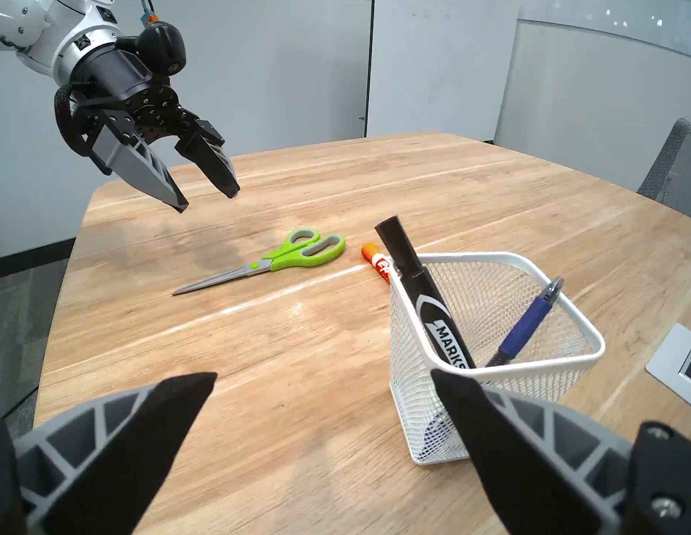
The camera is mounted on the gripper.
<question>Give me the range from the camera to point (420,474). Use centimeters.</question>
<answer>21.7 centimeters, roughly.</answer>
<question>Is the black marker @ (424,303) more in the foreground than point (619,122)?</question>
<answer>yes</answer>
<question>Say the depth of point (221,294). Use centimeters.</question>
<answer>Maybe 36.0 centimeters.</answer>
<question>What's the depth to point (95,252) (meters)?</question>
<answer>0.414 meters.</answer>
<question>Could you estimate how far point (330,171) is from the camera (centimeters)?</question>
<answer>Depth: 70.2 centimeters.</answer>
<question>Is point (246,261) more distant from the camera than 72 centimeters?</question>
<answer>no</answer>
